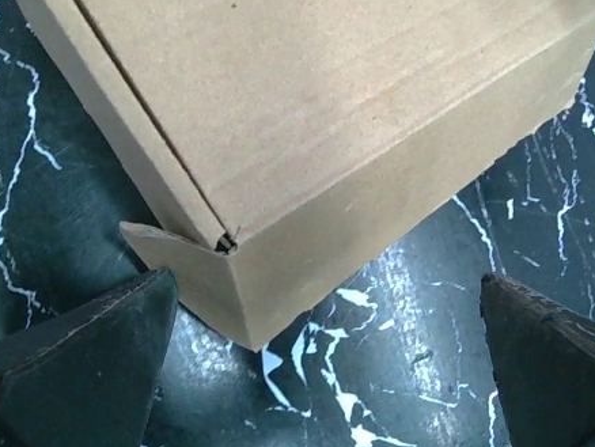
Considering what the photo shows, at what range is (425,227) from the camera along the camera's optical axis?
205 mm

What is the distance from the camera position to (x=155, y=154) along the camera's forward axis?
12.1 cm

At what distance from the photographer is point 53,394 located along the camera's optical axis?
88 millimetres

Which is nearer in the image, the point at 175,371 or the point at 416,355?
the point at 175,371

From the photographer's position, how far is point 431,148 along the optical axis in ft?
0.521

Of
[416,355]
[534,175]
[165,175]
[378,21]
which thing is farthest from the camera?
[534,175]

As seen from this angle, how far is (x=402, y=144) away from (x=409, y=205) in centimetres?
3.4

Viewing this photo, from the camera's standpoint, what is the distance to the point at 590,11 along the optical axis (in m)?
0.180

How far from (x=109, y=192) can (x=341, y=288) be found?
0.275 feet

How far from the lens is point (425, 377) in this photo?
0.196 m

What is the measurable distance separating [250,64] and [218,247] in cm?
4.7

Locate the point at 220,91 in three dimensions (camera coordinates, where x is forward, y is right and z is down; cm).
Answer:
(12.9, -1.8, -3.2)

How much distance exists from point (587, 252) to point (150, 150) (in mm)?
201

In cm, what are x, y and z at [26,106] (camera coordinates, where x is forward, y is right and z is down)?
(16.2, -8.1, -3.5)

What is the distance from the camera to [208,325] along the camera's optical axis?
0.553ft

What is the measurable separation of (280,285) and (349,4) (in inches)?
3.18

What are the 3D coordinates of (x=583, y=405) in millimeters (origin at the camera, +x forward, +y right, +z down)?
(86, 48, 31)

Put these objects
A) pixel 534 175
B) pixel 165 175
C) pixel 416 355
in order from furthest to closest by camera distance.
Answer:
pixel 534 175 → pixel 416 355 → pixel 165 175

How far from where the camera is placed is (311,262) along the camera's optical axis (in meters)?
0.155

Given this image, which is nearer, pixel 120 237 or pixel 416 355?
pixel 120 237

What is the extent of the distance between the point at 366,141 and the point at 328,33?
0.102ft

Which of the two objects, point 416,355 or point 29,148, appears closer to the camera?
point 29,148

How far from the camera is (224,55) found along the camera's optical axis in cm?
13.1
